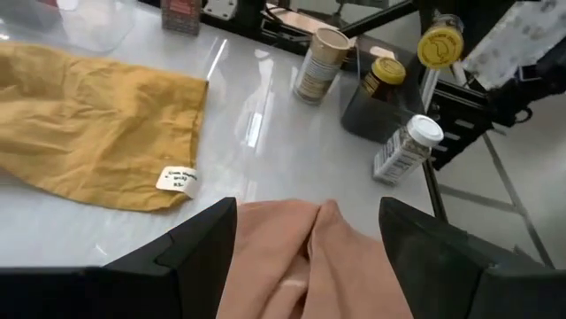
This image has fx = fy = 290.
From the tips of the fingers, how far is it to the mustard cloth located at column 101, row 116 in metres? Round it.
0.33 m
Say how far the tool tip is from the lid located at column 423, row 128. In metres, please. Round it.
0.31 m
Given the gripper's current pointing direction, how far ahead of the fingertips is the white-lidded jar located at column 403, row 153 in metres? Round it.
0.26 m
how much do we shift the wrist sideways to center the fingers on the white-lidded jar located at column 403, row 153
In metres, please. Round it.
Right: 0.15 m
